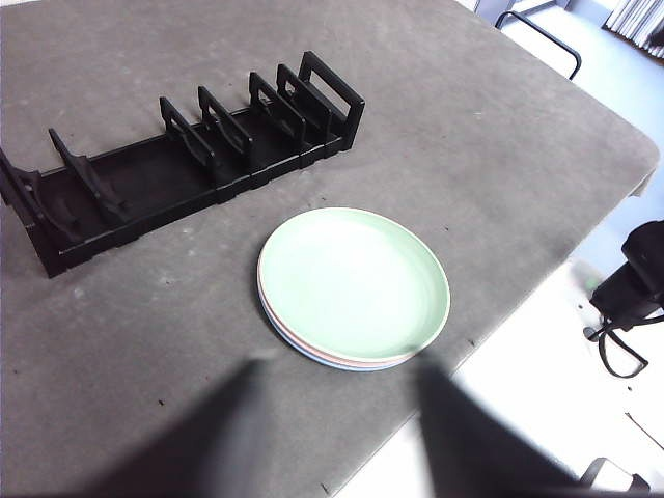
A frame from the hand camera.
Question: Please work out how wide the green plate is. Answer in cm. Leave out the unit.
Answer: 21

Question: What depth would a depth sensor at the camera report for the black rack at column 79, row 210, in cm? Leave out the unit.
Answer: 50

Question: If I'm looking through this camera, how far away is the green plate, in cm? Leave out the unit.
Answer: 52

